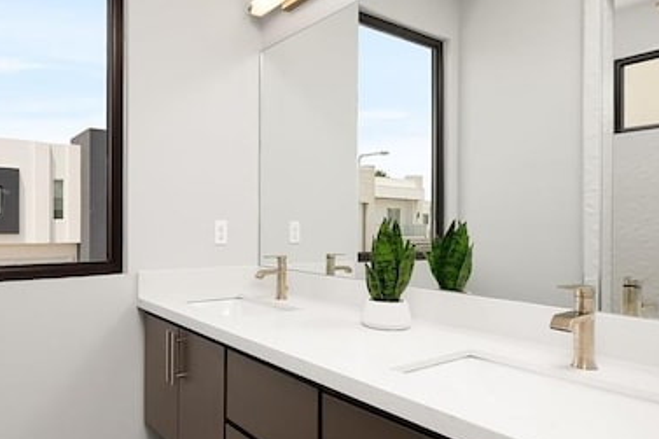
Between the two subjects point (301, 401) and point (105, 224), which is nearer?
point (301, 401)

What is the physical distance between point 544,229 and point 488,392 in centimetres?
57

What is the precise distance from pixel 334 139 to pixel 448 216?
643mm

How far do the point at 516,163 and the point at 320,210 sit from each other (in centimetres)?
83

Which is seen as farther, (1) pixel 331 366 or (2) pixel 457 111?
(2) pixel 457 111

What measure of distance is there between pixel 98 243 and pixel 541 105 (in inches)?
61.6

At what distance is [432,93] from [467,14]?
0.24 meters

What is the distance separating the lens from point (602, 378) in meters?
1.10

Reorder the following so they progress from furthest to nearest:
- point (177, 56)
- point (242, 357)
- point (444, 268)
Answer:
point (177, 56) > point (444, 268) > point (242, 357)

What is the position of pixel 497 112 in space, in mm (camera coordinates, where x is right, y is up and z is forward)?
(459, 301, 1527)

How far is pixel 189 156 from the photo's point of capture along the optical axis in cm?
203

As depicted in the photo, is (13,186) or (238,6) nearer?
(13,186)

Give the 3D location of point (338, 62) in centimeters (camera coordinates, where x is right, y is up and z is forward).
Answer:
(2, 62, 202)

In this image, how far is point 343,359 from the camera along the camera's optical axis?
3.67ft

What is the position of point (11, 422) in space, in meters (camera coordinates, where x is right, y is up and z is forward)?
(-1.11, -0.71, 1.54)

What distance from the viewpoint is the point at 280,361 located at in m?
1.17

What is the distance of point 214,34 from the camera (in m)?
2.13

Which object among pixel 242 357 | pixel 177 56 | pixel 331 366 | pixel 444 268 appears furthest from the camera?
pixel 177 56

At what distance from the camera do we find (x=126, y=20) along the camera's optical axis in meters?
1.86

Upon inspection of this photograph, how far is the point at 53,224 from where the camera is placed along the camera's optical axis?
1.73m

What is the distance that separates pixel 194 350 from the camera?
1554 mm

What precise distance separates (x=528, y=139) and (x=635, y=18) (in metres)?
0.34

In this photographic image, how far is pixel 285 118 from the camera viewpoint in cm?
223
